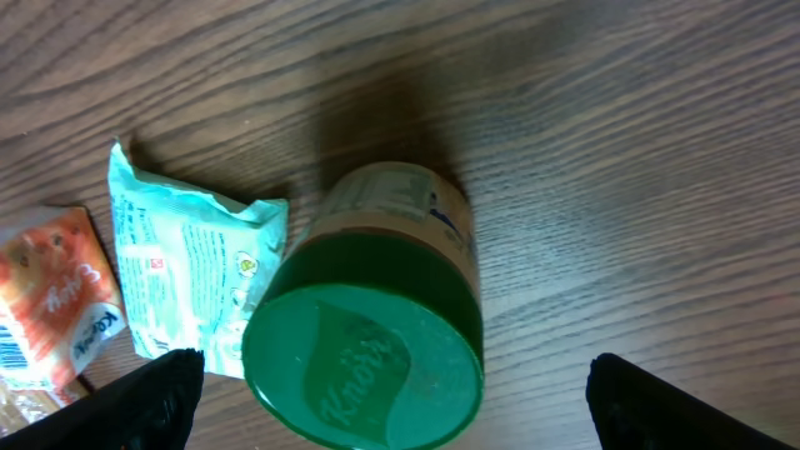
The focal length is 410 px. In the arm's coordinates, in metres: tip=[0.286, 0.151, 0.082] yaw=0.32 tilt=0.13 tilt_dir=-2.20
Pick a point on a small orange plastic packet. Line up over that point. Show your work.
Small orange plastic packet: pixel (63, 311)
Going straight down, the gripper lands at: (398, 352)
Error right in the picture ≈ -0.162 m
Error up in the picture ≈ -0.051 m, ignoring height (the point only appears above the landing spot because of the viewpoint)
Picture right, in the arm's axes = (cos(yaw), sin(yaw)) = (cos(0.32), sin(0.32)) = (0.949, 0.315)
Picture up, in the arm's axes = (-sin(yaw), cos(yaw)) = (-0.315, 0.949)
Move = error right × picture right + error up × picture up = -0.162 × (0.949, 0.315) + (-0.051) × (-0.315, 0.949) = (-0.138, -0.099) m
New position = tip + move = (0.286, 0.151) + (-0.138, -0.099) = (0.148, 0.052) m
Distance to move = √((-0.138)² + (-0.099)²) = 0.170 m
Lined up to begin with (within 0.02 m)? 0.170 ≥ 0.02, so no
